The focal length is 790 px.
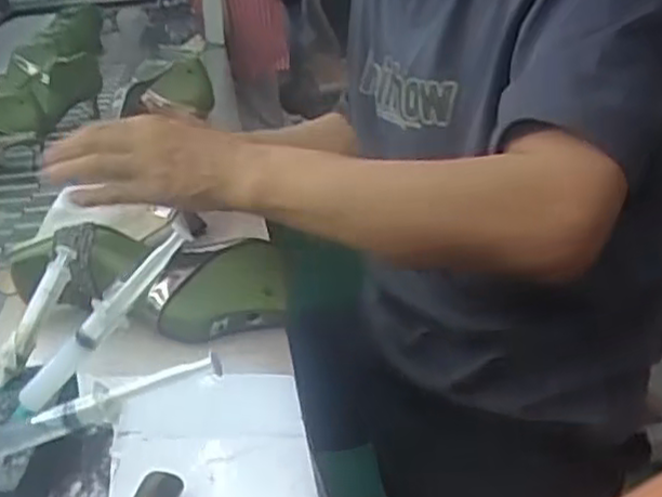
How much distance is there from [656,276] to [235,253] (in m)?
0.380

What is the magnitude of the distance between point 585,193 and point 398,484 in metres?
0.360

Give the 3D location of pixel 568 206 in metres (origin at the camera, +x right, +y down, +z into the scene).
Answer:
(0.168, -0.030, 0.599)

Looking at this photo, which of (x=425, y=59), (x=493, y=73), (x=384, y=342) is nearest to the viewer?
(x=493, y=73)

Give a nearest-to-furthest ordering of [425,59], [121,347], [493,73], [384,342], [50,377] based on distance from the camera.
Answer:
[50,377] < [121,347] < [493,73] < [425,59] < [384,342]

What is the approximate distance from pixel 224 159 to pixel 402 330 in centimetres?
34.8

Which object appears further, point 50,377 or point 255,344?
point 255,344

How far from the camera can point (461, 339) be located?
2.796 ft

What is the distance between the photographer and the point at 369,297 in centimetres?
93.0

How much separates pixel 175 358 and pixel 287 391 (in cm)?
10.1

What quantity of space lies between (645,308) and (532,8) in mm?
296

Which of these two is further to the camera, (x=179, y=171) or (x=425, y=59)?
(x=425, y=59)

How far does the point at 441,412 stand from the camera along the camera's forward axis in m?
0.828

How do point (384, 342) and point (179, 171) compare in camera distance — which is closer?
point (179, 171)

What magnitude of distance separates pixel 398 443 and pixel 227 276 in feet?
0.936

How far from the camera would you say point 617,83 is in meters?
0.608

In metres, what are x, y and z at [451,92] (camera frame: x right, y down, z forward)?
(0.109, -0.144, 0.758)

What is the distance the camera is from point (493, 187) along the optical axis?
1.956 feet

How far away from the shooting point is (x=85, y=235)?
61.3 centimetres

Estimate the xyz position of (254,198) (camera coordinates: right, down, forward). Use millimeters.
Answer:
(-60, -39, 616)

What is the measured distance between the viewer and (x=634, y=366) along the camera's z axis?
31.62 inches

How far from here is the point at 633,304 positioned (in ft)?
2.463

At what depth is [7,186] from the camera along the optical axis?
1.151 meters
